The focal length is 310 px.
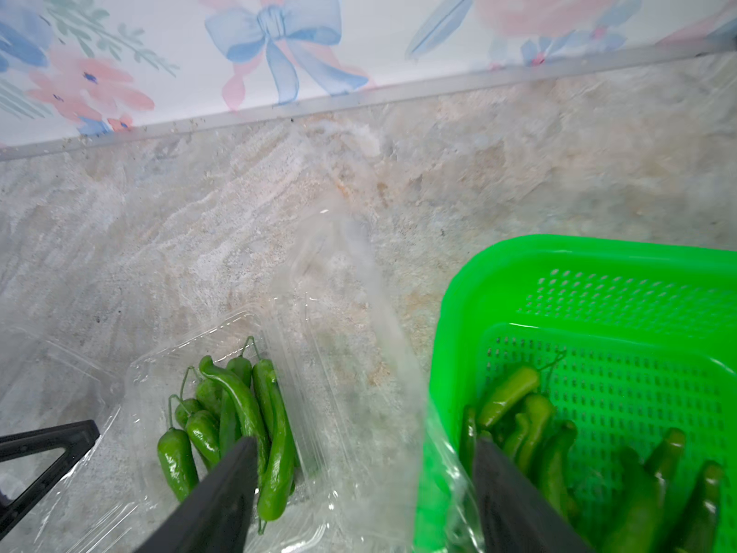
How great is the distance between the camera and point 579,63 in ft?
1.15

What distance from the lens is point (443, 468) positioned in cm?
17.4

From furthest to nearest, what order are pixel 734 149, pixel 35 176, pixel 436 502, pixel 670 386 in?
pixel 35 176, pixel 734 149, pixel 670 386, pixel 436 502

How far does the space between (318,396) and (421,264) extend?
15.4cm

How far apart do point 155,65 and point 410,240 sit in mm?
354

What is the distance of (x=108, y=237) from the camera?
38.4cm

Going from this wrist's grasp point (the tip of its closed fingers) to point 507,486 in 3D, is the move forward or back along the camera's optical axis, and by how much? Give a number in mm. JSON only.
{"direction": "back", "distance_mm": 18}

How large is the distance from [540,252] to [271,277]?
0.833ft

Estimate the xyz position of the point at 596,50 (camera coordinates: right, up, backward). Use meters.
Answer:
(0.261, 0.241, -0.350)

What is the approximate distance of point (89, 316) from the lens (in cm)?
35.7

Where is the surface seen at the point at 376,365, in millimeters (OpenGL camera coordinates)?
(7, -78, -291)

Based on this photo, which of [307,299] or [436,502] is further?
[307,299]

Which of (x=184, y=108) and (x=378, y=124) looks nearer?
(x=378, y=124)

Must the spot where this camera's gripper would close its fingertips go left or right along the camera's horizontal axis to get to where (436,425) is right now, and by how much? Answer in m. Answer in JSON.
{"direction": "right", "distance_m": 0.037}

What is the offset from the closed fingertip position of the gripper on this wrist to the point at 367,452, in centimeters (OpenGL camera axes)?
(-0.3, -9.3, -17.7)

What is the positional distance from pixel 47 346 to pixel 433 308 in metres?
0.43

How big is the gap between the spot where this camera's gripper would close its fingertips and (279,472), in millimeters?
190

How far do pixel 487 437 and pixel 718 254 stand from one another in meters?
0.18

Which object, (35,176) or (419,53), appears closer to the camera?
(419,53)

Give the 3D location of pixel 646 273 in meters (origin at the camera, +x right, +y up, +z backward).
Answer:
(0.175, 0.002, -0.192)

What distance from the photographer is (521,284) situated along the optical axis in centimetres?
22.5

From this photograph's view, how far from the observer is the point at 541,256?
20.1 centimetres

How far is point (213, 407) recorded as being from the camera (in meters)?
0.27

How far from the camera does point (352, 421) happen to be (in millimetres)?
281

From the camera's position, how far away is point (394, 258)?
31.7 centimetres

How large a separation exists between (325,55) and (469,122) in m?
0.18

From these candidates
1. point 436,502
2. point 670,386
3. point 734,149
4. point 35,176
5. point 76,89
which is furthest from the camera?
point 35,176
